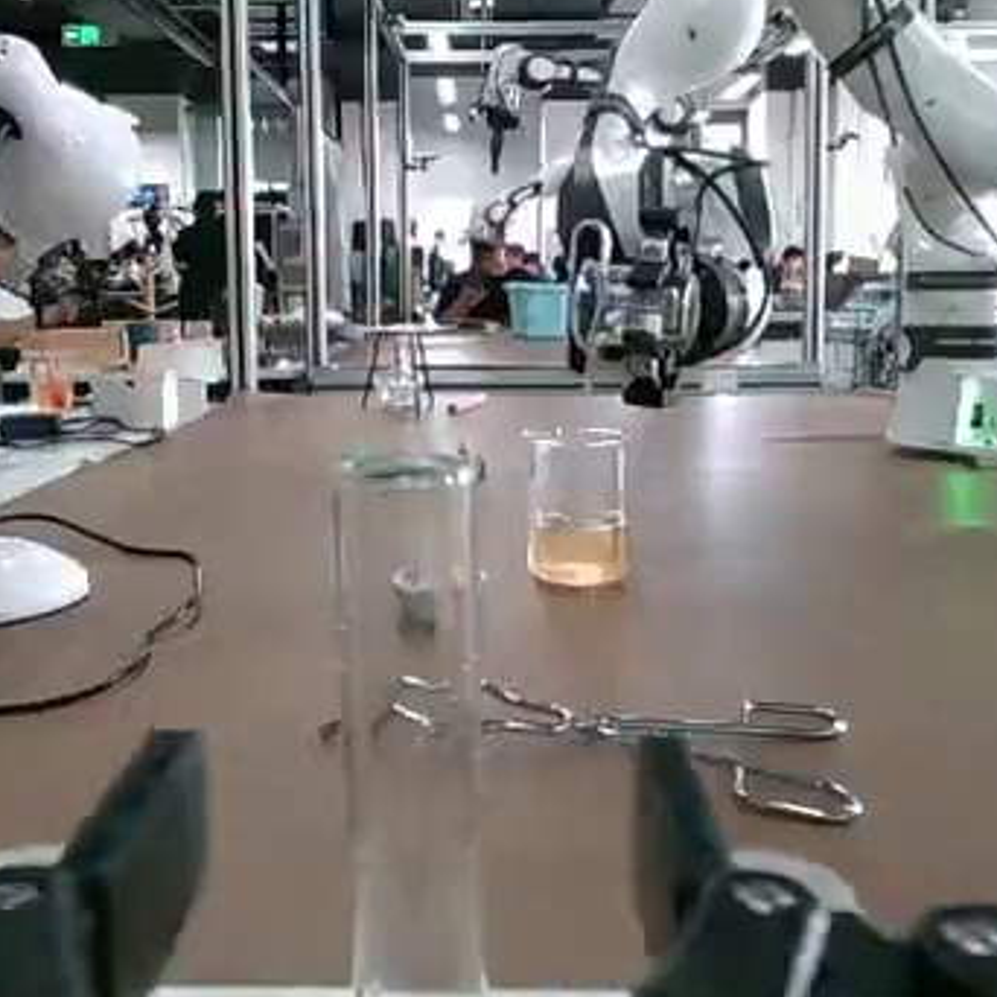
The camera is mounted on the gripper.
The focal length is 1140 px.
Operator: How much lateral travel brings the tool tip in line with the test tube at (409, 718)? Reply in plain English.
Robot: The lateral shift required before the jaws line up with the test tube at (409, 718) is 0.002 metres to the left.
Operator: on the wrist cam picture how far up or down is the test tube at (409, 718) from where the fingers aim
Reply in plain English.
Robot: In the eye-in-hand camera, the up/down gap between the gripper's aim and the test tube at (409, 718) is 0.009 metres up.
